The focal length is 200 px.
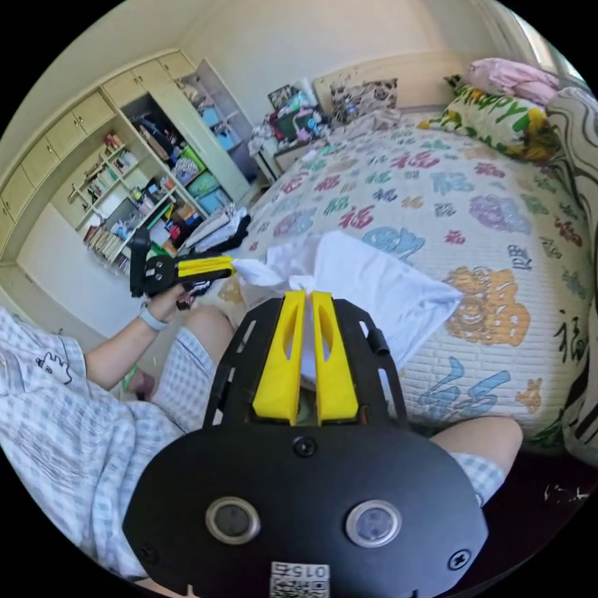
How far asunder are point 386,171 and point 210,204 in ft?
7.642

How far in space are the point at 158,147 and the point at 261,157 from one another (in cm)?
122.5

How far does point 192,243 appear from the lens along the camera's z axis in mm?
839

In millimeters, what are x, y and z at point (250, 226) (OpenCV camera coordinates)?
(-223, -327, 839)

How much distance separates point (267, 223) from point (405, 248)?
0.568m

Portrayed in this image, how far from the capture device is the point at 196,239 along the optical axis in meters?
0.826

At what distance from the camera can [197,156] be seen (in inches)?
71.15

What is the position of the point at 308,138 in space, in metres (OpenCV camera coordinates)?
(0.077, -1.508, 1.478)

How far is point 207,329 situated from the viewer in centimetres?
46.2

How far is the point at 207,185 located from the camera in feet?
6.783

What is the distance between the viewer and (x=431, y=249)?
0.346 m

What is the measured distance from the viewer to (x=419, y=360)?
0.258m

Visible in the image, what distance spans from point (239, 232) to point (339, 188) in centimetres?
45.1

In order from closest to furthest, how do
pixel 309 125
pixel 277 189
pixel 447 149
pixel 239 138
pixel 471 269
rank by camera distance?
pixel 471 269 → pixel 447 149 → pixel 277 189 → pixel 309 125 → pixel 239 138

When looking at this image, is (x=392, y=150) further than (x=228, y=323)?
Yes

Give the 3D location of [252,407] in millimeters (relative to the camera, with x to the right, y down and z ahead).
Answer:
(-16, 38, 62)

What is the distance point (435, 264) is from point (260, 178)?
9.346ft

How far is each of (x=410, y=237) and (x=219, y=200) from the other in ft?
8.511

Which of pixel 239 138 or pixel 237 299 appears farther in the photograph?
pixel 239 138

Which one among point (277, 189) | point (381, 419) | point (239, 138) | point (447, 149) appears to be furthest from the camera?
point (239, 138)

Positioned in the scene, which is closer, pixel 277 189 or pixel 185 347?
pixel 185 347

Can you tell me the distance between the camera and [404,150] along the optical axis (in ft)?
2.130

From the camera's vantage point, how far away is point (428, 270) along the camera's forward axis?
0.327 m
